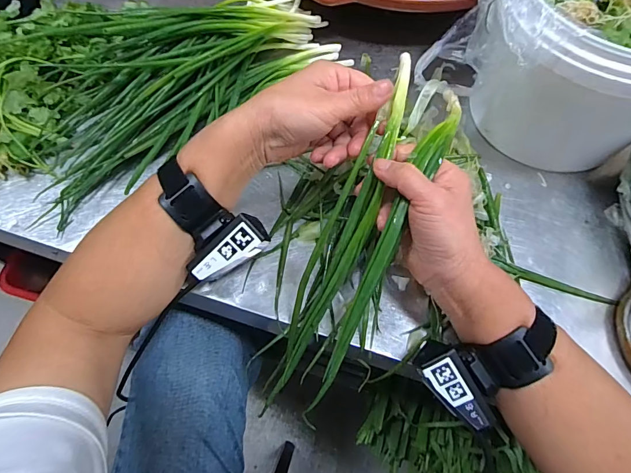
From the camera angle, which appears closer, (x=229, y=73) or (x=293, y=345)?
(x=293, y=345)

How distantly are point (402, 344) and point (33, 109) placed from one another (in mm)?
447

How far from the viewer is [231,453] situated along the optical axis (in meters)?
0.472

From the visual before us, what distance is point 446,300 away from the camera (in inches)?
12.43

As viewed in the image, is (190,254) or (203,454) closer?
(190,254)

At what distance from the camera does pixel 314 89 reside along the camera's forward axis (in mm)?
296

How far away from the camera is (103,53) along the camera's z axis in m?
0.411

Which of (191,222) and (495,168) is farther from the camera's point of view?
(495,168)

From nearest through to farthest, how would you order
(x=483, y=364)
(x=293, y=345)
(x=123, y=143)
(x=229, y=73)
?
(x=483, y=364) < (x=293, y=345) < (x=123, y=143) < (x=229, y=73)

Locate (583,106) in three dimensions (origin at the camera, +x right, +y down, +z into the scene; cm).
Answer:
(26.3, -12.9, 39.6)

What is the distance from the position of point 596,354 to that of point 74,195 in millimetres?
521

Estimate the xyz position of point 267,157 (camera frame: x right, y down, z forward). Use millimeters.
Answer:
(-41, -67, 323)

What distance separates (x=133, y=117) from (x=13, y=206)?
0.496ft

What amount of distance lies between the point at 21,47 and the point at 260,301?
37.1cm

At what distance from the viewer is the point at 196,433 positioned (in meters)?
0.424

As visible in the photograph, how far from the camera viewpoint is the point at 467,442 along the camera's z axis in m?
0.533

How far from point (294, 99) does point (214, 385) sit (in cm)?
31.9

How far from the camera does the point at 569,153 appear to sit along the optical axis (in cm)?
43.2

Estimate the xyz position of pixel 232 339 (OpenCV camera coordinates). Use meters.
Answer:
(-0.098, 0.120, 0.457)

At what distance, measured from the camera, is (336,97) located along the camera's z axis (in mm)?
297

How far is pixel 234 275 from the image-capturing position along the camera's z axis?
0.368m

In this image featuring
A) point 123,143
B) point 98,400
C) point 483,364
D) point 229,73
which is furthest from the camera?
point 229,73

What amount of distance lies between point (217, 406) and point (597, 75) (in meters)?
0.473
